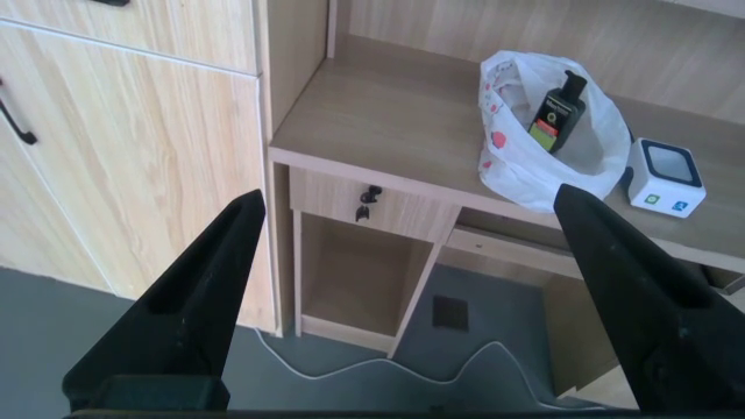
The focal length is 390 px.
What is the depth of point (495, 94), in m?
0.520
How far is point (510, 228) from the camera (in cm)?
59.6
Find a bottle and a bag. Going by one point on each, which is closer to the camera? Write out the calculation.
Bottle: pixel (562, 106), depth ~ 56.9 cm
Bag: pixel (524, 174), depth ~ 49.5 cm
Compare the depths: 49.5 < 56.9
Closer to the camera: bag
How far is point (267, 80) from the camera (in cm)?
47.3
